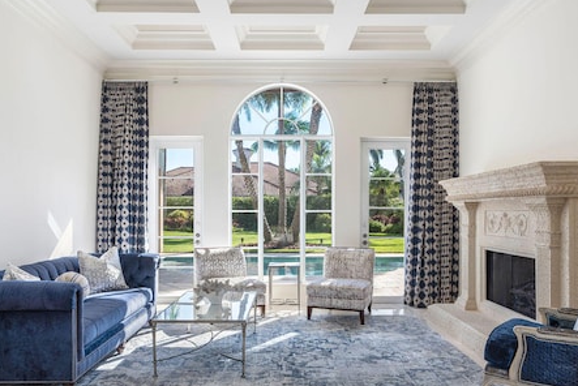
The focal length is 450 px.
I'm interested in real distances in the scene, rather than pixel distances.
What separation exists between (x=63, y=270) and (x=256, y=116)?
10.8 feet

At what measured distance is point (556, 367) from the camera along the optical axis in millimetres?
2596

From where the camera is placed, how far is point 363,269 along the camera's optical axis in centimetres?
564

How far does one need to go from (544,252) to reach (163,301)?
464cm

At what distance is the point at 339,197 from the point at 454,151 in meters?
1.68

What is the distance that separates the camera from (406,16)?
482cm

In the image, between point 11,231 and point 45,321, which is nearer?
point 45,321

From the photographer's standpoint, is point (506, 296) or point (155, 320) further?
point (506, 296)

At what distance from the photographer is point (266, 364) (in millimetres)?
3762

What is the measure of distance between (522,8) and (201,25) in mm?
3444

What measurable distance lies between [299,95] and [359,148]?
1.13 metres

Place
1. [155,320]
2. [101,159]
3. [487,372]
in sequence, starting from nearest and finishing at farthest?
[487,372] → [155,320] → [101,159]

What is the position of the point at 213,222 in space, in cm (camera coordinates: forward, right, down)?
(621, -106, 41)

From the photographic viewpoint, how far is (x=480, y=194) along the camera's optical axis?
4.61 m

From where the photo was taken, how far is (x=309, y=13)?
15.6 ft

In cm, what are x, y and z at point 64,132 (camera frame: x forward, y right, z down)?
(512, -257, -69)

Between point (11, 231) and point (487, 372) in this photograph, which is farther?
point (11, 231)

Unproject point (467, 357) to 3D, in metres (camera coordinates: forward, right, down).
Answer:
(3.99, 1.61, 1.49)

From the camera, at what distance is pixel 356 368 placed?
3680mm

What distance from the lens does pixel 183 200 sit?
20.9 feet

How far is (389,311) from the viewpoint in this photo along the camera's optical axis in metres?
5.88

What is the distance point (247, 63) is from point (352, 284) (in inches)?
128

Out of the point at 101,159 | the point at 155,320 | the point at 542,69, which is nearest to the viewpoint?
the point at 155,320
